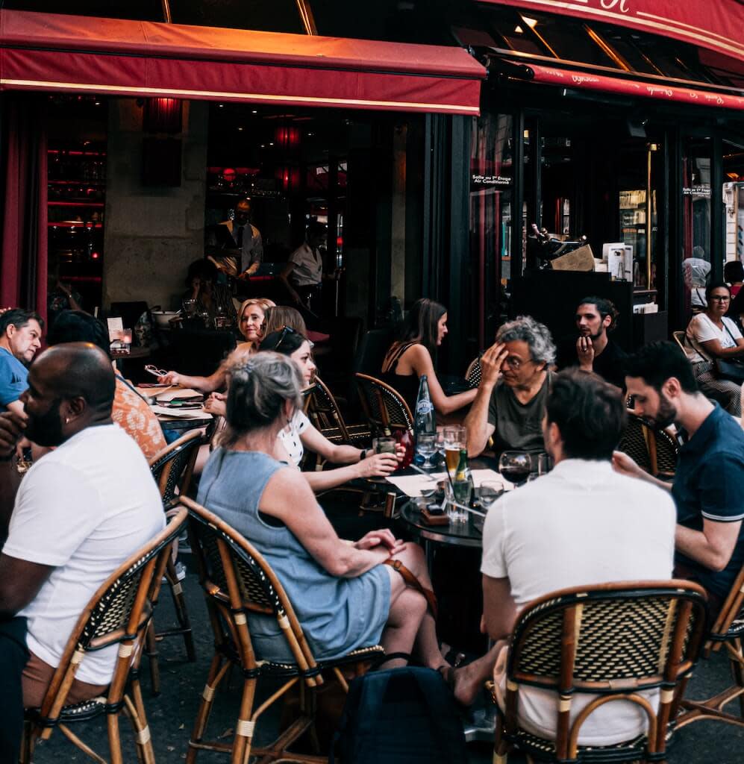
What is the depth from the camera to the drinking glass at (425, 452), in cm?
434.0
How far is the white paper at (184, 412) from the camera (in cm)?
542.6
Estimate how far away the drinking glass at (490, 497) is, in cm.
374.2
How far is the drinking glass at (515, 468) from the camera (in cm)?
361.5
